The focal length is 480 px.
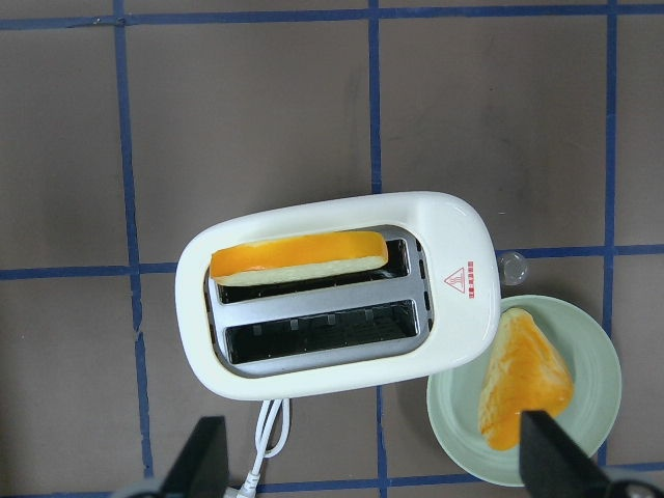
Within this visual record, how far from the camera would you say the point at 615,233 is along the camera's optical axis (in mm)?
495

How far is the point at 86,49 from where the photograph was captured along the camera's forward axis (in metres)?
0.46

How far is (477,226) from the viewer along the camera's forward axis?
0.33 m

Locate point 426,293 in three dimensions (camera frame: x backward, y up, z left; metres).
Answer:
(-0.331, -0.033, -0.061)

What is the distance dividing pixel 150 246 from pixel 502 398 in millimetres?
376

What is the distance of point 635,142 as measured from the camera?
48.7cm

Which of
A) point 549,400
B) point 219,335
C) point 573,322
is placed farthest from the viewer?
point 573,322

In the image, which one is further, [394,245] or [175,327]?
[175,327]

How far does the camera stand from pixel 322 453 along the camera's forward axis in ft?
1.66

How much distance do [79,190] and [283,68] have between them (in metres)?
0.23

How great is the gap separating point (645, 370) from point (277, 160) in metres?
0.45

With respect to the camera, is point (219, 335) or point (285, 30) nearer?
point (219, 335)

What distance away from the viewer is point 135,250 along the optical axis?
1.574ft

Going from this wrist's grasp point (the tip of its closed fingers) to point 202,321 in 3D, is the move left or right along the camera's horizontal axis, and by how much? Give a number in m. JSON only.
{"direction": "left", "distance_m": 0.102}

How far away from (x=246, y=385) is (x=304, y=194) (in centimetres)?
21.3

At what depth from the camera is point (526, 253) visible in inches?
19.45

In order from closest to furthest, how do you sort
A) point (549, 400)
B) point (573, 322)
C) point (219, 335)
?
point (219, 335) < point (549, 400) < point (573, 322)

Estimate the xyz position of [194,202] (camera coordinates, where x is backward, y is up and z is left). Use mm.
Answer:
(-476, 43, 143)

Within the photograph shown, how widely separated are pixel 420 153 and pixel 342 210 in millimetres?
186

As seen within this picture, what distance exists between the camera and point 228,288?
332 millimetres

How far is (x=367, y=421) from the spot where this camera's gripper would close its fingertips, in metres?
0.37

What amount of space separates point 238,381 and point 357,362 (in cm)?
8.2

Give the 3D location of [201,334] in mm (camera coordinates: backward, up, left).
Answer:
(-323, -60, 92)

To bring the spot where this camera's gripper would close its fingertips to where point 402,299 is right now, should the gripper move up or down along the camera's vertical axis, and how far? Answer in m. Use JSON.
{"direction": "up", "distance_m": 0.023}

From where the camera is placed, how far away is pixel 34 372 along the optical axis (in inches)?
19.28

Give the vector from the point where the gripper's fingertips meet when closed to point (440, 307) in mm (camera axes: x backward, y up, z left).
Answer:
(-166, 18, -59)

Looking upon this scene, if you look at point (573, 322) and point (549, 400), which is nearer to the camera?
point (549, 400)
